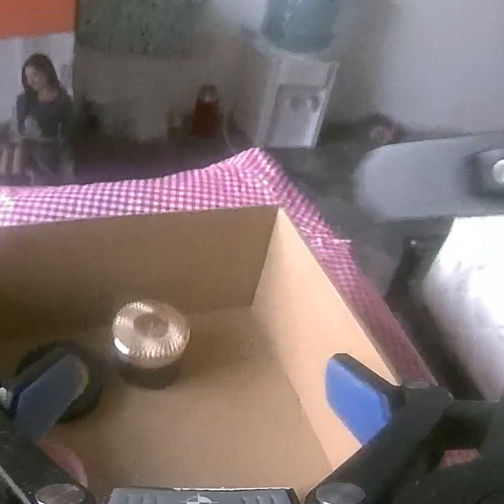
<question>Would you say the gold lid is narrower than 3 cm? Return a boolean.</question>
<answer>False</answer>
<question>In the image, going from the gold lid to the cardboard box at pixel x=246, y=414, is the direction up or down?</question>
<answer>Down.</answer>
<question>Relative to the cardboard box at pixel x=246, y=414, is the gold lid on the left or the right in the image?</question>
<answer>Left.</answer>
